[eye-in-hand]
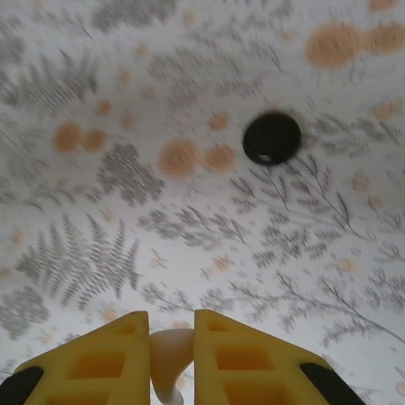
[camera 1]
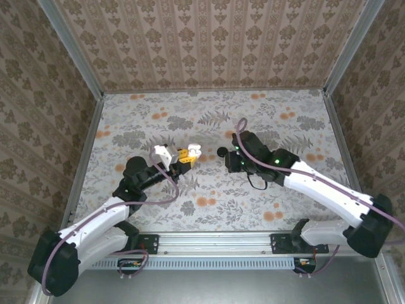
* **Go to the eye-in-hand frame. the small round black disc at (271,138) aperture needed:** 0.049m
